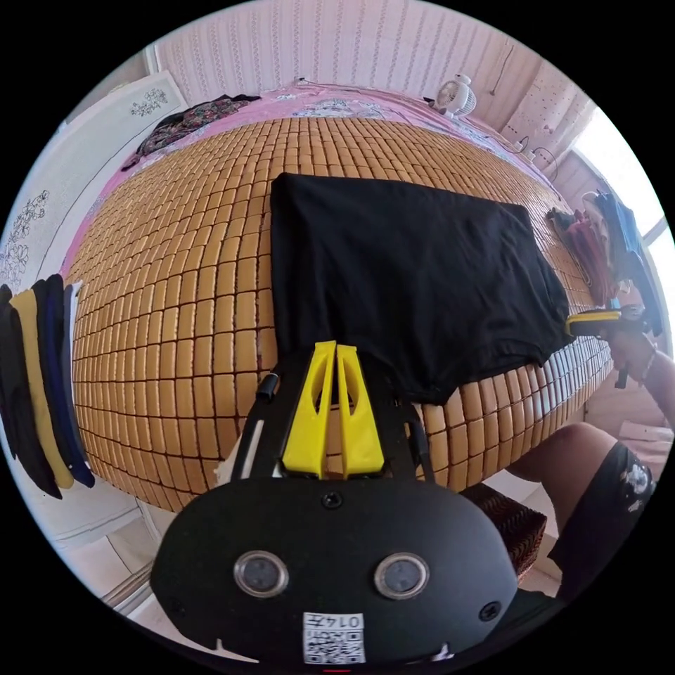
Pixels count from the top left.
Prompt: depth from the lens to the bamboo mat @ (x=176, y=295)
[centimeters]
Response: About 19.9 centimeters

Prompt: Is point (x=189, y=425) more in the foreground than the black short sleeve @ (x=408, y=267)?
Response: Yes

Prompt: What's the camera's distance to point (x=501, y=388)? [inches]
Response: About 8.0 inches

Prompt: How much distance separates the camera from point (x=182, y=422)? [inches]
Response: About 6.7 inches

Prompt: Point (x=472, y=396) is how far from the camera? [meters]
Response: About 0.199 meters

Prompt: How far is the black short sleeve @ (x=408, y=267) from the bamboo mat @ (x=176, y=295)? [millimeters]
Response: About 298 millimeters

